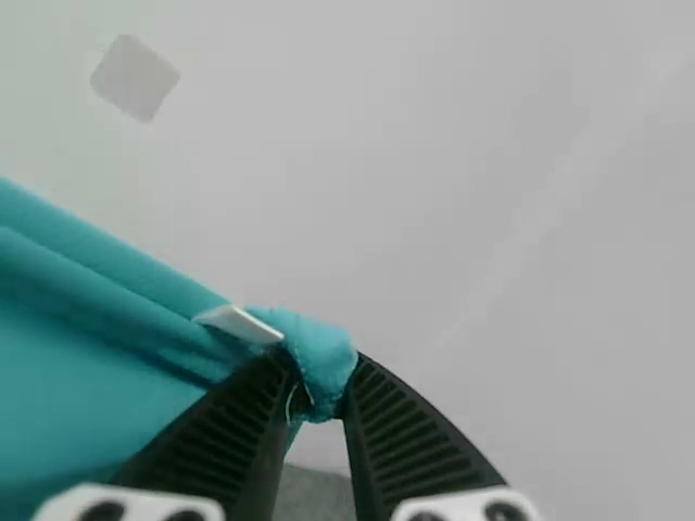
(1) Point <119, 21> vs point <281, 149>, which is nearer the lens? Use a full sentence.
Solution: Checking point <119, 21> against point <281, 149>, the one with less depth is point <119, 21>.
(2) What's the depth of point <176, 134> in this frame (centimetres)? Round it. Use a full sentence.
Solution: From the viewpoint of this photo, point <176, 134> is 47 cm away.
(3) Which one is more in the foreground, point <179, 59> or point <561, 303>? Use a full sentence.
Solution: When point <179, 59> and point <561, 303> are compared by distance to the camera, the closer is point <179, 59>.
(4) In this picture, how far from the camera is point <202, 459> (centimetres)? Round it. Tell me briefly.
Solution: Along the camera's viewing axis, point <202, 459> is 9 cm out.
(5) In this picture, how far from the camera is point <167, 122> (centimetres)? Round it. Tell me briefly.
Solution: Point <167, 122> sits 47 cm from the camera.
